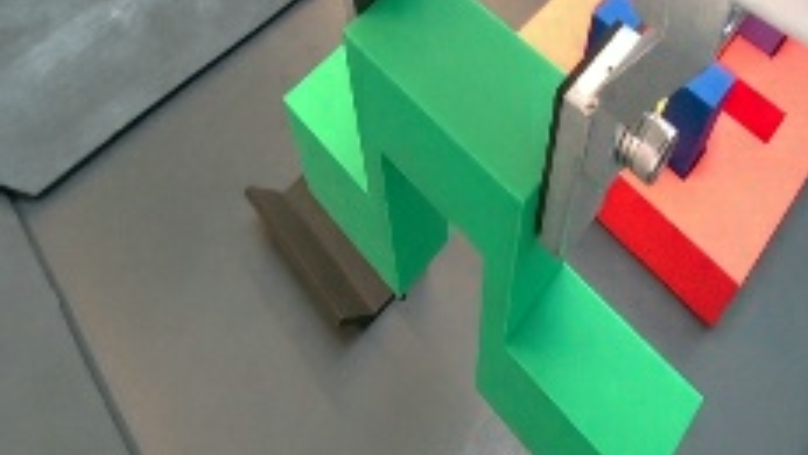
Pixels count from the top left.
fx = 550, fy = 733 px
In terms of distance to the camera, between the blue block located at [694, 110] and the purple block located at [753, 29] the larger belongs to the purple block.
